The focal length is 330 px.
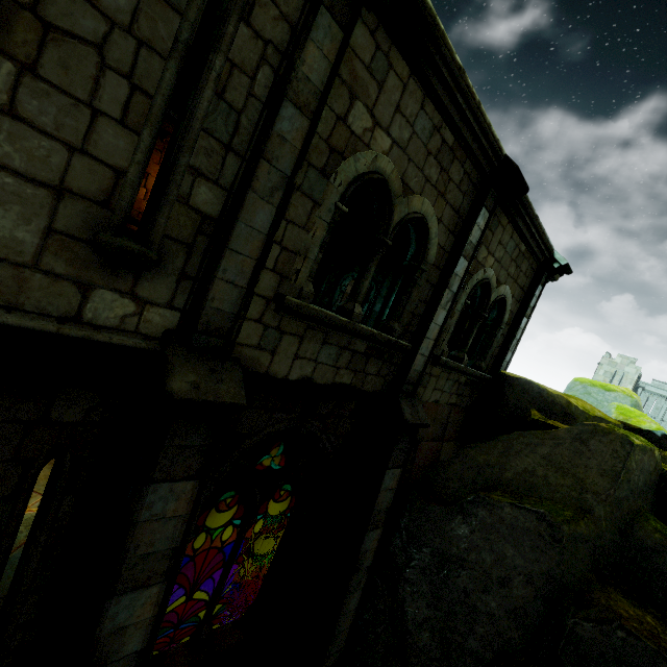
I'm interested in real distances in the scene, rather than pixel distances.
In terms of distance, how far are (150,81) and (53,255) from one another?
1.51 m

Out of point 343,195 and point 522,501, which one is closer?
point 343,195

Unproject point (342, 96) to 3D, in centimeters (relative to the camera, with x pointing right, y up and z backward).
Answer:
(9, 246, -346)

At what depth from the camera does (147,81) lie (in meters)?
2.53

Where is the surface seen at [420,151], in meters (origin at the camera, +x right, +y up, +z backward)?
(1.16, 2.42, -4.43)

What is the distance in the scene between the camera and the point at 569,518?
522 cm

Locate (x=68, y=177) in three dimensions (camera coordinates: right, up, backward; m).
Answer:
(-1.92, 1.13, -2.42)

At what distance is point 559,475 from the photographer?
585 cm

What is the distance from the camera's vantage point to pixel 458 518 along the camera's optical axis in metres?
5.95

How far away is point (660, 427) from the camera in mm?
8352

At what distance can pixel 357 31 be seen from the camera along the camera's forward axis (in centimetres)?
334

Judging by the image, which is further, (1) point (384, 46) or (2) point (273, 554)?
(2) point (273, 554)

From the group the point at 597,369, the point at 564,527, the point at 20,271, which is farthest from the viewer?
the point at 597,369

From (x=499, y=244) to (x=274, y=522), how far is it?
9.24m

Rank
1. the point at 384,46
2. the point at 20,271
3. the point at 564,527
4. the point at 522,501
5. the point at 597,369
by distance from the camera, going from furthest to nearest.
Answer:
1. the point at 597,369
2. the point at 522,501
3. the point at 564,527
4. the point at 384,46
5. the point at 20,271

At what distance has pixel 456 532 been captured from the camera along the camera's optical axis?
5867 millimetres

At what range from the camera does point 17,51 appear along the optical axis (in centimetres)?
209

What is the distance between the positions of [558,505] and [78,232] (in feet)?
24.2

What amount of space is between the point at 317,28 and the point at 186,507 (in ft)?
15.8

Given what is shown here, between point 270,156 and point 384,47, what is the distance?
1830mm

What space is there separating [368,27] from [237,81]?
158 centimetres

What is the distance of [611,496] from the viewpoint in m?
5.38
